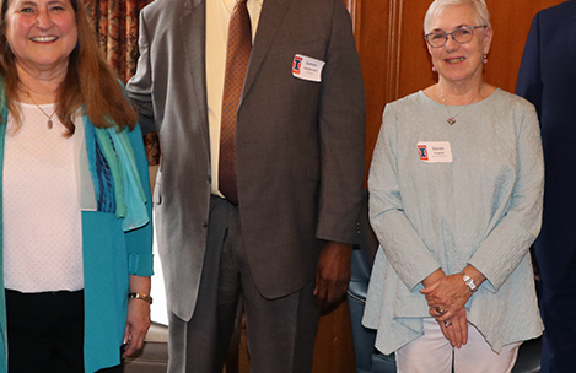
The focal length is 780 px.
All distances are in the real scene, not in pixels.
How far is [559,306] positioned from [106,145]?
1.38 metres

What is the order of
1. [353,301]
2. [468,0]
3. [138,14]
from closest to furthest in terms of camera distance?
[468,0] → [353,301] → [138,14]

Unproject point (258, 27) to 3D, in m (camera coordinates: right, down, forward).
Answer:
(-0.08, -0.45, 2.18)

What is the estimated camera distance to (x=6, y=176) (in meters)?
1.76

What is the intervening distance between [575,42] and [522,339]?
850mm

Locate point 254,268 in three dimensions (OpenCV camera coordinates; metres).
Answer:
(-0.10, 0.23, 2.22)

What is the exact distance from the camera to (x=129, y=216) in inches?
75.4

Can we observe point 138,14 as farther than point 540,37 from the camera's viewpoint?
Yes

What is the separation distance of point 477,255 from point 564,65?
2.02 ft

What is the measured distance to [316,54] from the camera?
221 centimetres

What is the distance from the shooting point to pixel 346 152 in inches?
87.7

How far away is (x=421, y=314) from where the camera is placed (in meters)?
2.20

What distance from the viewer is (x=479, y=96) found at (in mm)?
2225

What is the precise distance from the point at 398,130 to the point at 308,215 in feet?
1.15

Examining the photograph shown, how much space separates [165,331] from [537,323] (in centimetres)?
127

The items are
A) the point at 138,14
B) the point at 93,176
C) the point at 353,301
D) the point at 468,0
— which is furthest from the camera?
the point at 138,14

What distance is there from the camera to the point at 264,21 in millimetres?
2192

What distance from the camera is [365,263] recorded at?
2979mm

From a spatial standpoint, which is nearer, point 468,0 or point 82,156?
point 82,156

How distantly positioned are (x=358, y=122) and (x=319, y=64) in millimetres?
199

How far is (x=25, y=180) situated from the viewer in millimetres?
1770

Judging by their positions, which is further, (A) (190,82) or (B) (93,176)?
(A) (190,82)

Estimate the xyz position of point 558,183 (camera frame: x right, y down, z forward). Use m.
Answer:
(0.76, -0.01, 2.30)
